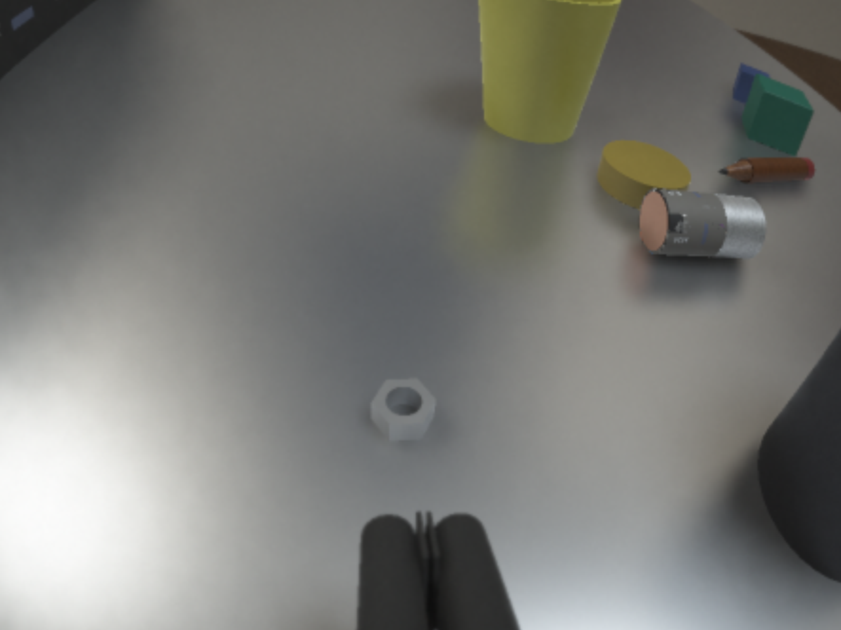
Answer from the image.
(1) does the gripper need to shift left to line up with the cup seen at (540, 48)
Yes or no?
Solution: No
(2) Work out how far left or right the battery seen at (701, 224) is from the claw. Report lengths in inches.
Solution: right 5.8
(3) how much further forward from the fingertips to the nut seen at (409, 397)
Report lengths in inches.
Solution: 3.9
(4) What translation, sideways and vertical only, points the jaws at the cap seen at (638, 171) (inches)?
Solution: right 5.4 / up 4.1
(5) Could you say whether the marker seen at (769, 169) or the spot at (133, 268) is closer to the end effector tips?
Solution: spot at (133, 268)
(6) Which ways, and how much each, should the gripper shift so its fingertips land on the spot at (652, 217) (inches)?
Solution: right 5.0 / up 3.0 / forward 6.9
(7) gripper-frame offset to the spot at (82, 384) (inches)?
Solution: left 5.0 / up 0.3 / forward 4.3
